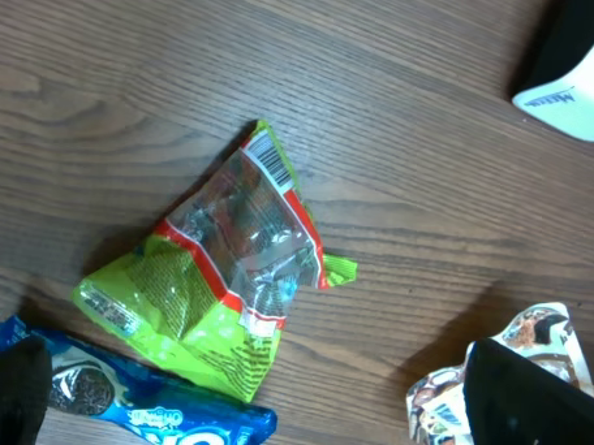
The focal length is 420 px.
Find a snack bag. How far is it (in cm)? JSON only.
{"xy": [190, 297], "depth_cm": 26.1}
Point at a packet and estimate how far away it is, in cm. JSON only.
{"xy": [110, 388], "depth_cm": 26.0}
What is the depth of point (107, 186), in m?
0.275
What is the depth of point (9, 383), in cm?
7.8
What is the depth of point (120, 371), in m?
0.278
